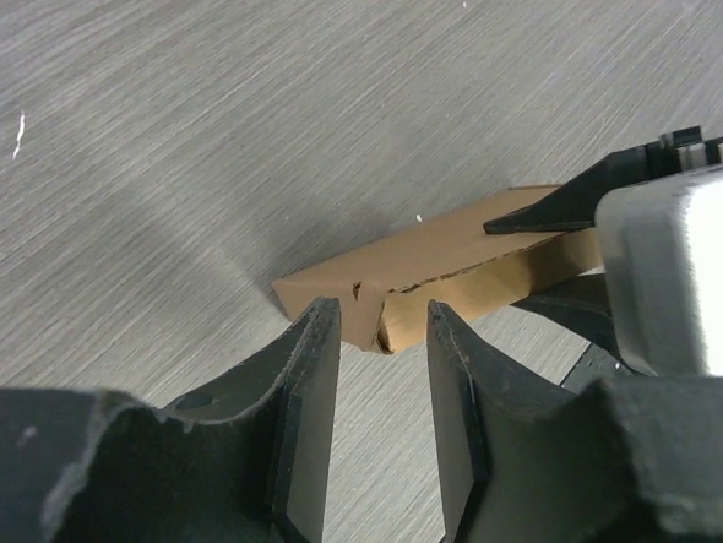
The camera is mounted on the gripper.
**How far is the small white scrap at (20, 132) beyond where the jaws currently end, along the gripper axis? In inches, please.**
5.0

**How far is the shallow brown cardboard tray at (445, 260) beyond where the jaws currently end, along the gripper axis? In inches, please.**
2.2

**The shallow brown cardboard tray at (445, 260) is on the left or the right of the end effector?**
right

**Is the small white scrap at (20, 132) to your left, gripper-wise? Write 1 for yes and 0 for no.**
1

